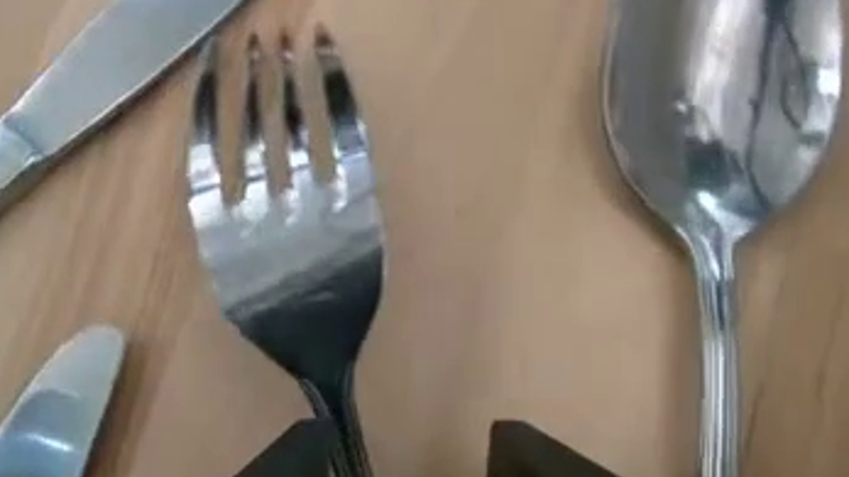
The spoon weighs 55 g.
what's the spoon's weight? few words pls 55 g
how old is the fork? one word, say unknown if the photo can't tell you Unknown
Are the gripper and the shiny metal spoon bowl @ 730,25 aligned to within 4 centimetres? Answer yes or no. No.
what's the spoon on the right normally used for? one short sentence It's used for scooping up and eating food.
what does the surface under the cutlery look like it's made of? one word Wood
Give the straight-line distance between the fork @ 285,258 and the tool tip. In cm, please. Digits only. 3.8
